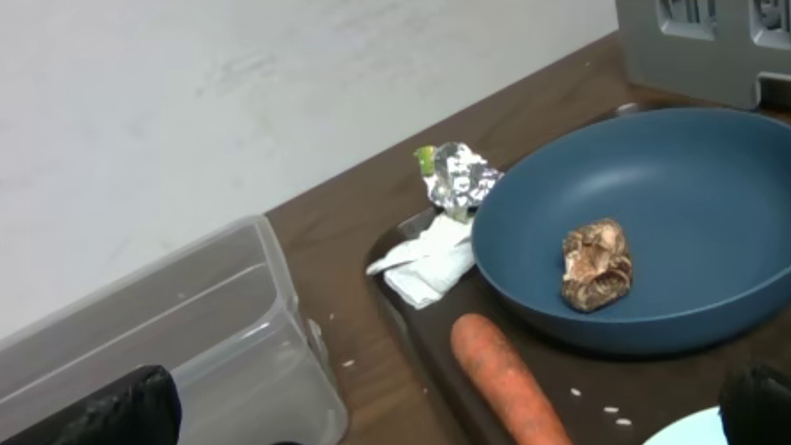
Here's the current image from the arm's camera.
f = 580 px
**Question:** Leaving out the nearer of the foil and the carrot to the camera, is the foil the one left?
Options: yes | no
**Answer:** yes

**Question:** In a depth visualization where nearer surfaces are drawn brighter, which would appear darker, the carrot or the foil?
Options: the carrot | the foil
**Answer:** the foil

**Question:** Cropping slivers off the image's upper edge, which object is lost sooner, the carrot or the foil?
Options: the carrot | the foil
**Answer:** the foil

